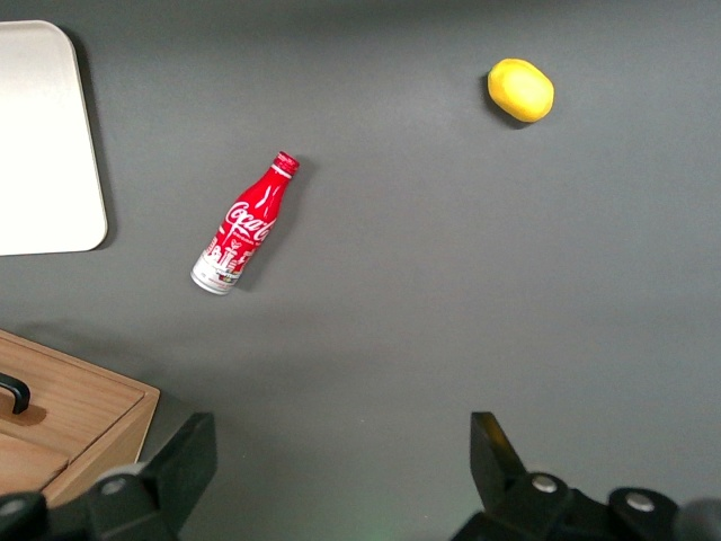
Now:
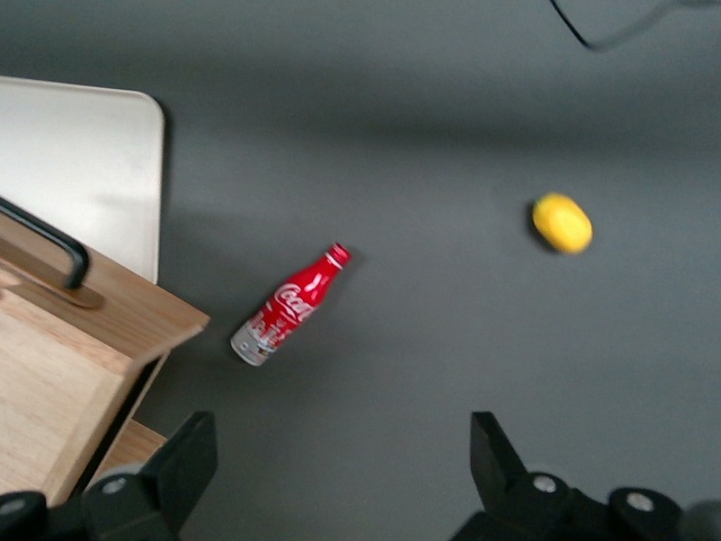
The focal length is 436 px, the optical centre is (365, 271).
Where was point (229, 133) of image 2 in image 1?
[147, 53]
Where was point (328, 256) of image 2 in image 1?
[274, 167]
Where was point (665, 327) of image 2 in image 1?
[652, 190]
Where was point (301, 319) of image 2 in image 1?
[257, 238]
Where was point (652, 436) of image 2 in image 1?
[652, 310]
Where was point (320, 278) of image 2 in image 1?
[270, 191]
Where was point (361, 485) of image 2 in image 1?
[355, 404]
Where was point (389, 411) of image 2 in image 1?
[370, 325]
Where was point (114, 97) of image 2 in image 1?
[15, 31]
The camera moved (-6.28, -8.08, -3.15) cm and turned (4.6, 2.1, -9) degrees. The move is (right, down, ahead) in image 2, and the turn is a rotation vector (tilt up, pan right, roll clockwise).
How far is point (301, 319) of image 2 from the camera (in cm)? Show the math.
Match in image 1: (257, 238)
Lens distortion: small
Without the rotation = (257, 238) rotated by (-4.6, -2.1, 9) degrees = (244, 255)
Shift in y = 255 − 319 = -64 px
Pixels from centre = 255 − 271 = -16 px
Depth = (focal length × move down − pixels from centre × move ahead) ÷ shift = (436 × (-8.08) − (-16) × (-3.15)) ÷ (-64) = (-3522.88 − 50.4) ÷ (-64) = -3573.28 ÷ (-64) = 55.8 cm
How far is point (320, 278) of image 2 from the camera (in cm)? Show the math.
Match in image 1: (270, 191)
Lens distortion: small
Without the rotation = (270, 191) rotated by (-4.6, -2.1, 9) degrees = (265, 211)
Shift in y = 211 − 278 = -67 px
Pixels from centre = 211 − 271 = -60 px
Depth = (focal length × move down − pixels from centre × move ahead) ÷ shift = (436 × (-8.08) − (-60) × (-3.15)) ÷ (-67) = (-3522.88 − 189) ÷ (-67) = -3711.88 ÷ (-67) = 55.4 cm
